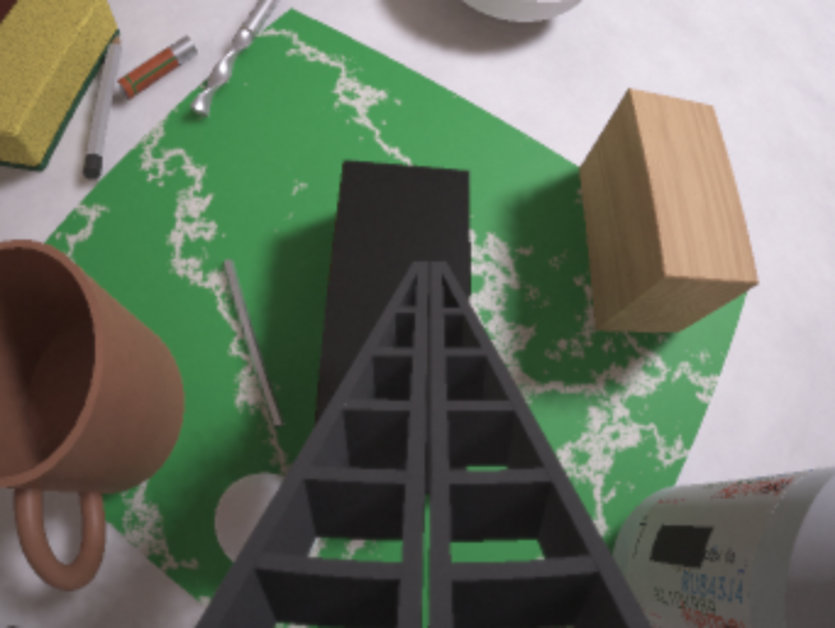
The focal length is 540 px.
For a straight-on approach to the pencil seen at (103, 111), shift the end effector 182 millimeters left and 34 millimeters up.
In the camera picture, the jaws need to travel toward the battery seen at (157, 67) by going up.
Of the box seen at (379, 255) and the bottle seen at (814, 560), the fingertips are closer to the box.
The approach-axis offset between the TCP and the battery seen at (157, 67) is 151 millimeters.
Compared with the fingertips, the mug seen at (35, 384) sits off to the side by 180 millimeters left.
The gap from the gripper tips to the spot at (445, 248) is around 52 millimeters.
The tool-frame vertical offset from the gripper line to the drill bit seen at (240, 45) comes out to 61 millimeters up.
